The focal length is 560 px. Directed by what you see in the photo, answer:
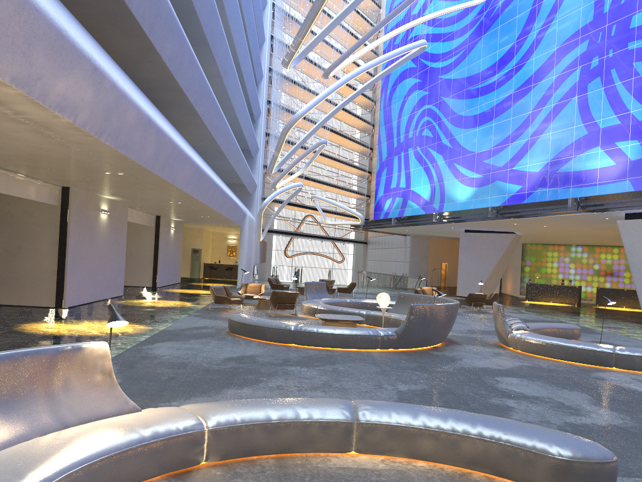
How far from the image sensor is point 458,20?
3266cm

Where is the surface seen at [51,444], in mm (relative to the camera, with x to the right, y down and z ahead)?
(-1840, 1256, 3797)

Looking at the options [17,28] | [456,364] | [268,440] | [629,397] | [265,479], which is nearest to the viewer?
[265,479]

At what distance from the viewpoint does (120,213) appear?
20.1 metres

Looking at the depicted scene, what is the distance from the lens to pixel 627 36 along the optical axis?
70.6ft

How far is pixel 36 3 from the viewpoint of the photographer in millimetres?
5681

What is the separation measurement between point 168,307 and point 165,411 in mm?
13505

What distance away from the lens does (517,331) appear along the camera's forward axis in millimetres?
12510

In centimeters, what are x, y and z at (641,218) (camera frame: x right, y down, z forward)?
(1195, -154, 2075)

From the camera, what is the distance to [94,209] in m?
17.5

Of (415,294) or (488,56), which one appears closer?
(415,294)

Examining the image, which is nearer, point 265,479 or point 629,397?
point 265,479

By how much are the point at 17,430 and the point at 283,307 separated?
1306 cm

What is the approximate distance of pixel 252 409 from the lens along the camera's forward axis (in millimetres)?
4975

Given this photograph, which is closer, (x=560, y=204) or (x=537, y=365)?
(x=537, y=365)

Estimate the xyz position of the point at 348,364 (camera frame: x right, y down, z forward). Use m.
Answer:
(0.48, 1.81, 9.58)

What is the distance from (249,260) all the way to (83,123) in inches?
1082

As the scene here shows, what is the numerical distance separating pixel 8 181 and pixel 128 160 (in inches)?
171

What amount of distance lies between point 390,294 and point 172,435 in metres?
27.9

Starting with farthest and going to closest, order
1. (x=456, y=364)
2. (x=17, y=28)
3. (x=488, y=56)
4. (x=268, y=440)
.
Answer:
(x=488, y=56) → (x=456, y=364) → (x=17, y=28) → (x=268, y=440)

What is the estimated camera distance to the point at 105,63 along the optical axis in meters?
8.04

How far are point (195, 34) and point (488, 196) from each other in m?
17.1

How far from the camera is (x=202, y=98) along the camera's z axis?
1642 cm
